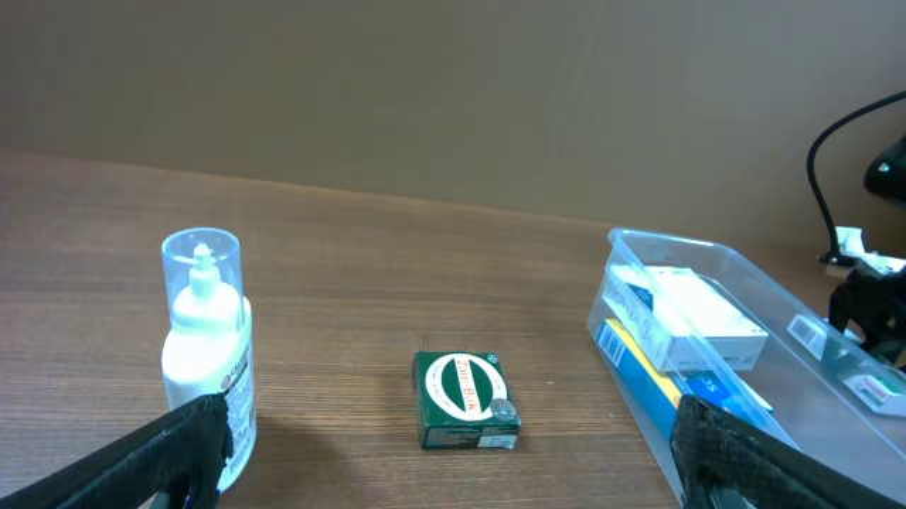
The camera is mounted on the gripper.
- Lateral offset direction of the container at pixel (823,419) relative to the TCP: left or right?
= right
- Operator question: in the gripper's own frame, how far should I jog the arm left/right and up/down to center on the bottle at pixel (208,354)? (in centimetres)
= left by 10.5, down by 5.2
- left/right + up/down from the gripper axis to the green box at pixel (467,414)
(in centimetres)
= right by 0.8, down by 14.4
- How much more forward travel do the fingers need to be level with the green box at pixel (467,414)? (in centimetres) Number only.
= 14.4
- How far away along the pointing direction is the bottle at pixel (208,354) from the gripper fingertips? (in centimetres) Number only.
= 8.6
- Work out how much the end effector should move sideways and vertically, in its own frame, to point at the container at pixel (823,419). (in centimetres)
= right by 26.4, down by 17.7
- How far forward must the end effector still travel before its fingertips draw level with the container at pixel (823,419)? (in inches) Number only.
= 6.8
